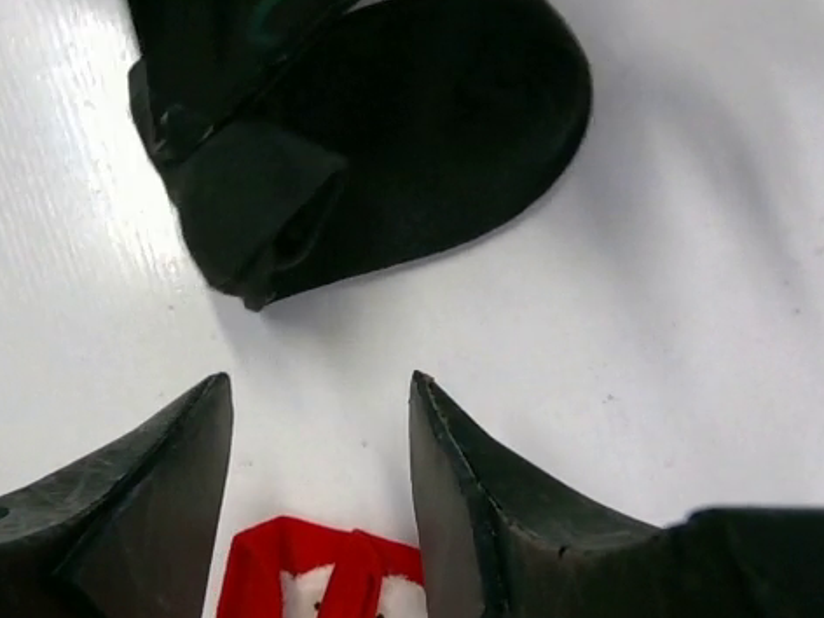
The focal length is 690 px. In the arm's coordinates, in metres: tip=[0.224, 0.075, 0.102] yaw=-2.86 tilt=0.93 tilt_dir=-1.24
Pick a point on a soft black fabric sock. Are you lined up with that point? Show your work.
Soft black fabric sock: at (439, 147)
Going straight down, the gripper lands at: (346, 375)
Gap right in the image ≈ 0.033 m
Gap up in the image ≈ 0.080 m
Image right, in the arm's axes = (cos(yaw), sin(yaw)) = (cos(-2.86), sin(-2.86)) = (-0.961, -0.278)
Image up, in the arm's axes = (-sin(yaw), cos(yaw)) = (0.278, -0.961)
Move = gap right × image right + gap up × image up = 0.033 × (-0.961, -0.278) + 0.080 × (0.278, -0.961) = (-0.009, -0.086) m
Goal = tip + move = (0.224, 0.075) + (-0.009, -0.086) = (0.215, -0.011) m
Length of the move = √((-0.009)² + (-0.086)²) = 0.086 m
Lined up (within 0.02 m)? 0.086 ≥ 0.02, so no
